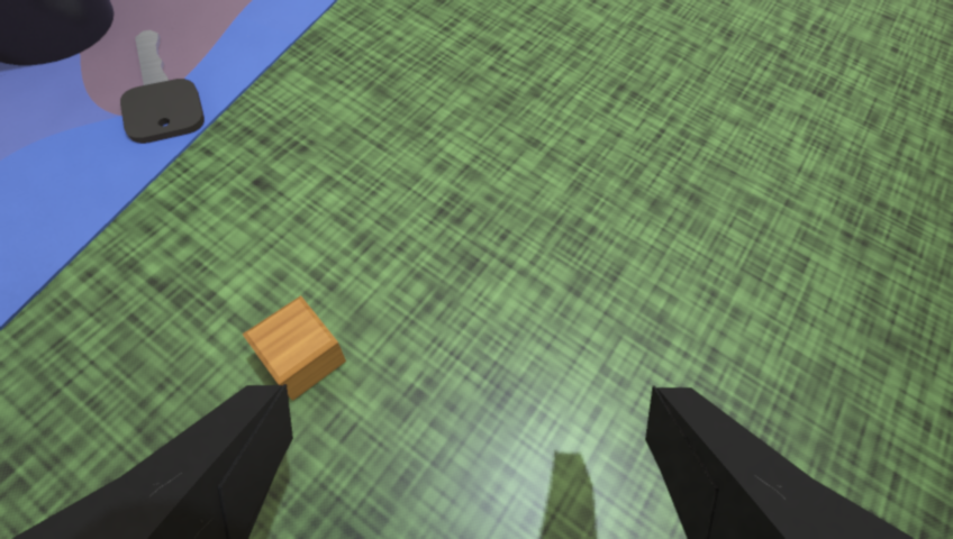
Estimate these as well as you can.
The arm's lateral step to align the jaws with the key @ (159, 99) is 11.3 cm left.
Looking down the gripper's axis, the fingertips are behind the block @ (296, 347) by 3.1 cm.
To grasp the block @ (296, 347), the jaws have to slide left.
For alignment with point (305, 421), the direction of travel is left.
